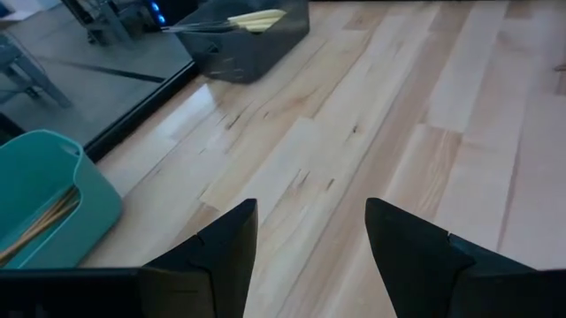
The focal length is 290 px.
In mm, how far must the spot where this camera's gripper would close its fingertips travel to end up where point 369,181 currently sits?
172

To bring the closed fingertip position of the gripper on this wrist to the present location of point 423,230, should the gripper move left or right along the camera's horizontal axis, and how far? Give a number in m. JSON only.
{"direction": "right", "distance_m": 0.027}

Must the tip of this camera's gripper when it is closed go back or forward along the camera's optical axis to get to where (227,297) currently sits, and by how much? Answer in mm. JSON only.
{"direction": "back", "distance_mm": 40}

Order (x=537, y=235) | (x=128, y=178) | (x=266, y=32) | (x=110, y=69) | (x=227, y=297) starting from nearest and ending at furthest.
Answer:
(x=227, y=297), (x=537, y=235), (x=128, y=178), (x=266, y=32), (x=110, y=69)

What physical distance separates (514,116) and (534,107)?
23 millimetres

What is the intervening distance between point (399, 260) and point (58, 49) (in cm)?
444.2

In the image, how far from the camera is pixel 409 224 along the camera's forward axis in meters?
0.081

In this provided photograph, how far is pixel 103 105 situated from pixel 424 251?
2.762m

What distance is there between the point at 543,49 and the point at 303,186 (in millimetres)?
327

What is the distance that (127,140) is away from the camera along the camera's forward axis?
1.328 feet

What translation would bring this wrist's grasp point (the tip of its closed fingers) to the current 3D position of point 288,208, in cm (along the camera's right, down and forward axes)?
(-0.7, 2.4, 16.0)

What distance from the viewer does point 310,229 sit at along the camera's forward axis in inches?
9.83

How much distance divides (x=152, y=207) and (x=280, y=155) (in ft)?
0.494

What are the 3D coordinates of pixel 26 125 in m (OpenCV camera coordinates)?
(-2.189, -0.303, 2.391)

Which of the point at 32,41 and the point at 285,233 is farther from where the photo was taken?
the point at 32,41

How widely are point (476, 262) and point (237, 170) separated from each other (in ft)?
0.897

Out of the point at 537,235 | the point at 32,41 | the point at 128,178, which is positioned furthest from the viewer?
the point at 32,41

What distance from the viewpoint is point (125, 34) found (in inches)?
119.15

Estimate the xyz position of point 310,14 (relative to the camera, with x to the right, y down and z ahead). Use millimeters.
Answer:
(48, -280, 541)

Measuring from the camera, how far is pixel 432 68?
35.4 cm

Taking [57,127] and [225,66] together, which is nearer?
[225,66]

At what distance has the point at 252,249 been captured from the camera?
0.094 meters

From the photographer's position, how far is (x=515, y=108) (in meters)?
0.284

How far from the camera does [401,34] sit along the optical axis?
42.1cm

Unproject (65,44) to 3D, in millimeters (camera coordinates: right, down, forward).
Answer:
(-2624, -1395, 3370)

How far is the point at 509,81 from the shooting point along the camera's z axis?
12.17 inches

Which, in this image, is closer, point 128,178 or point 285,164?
point 285,164
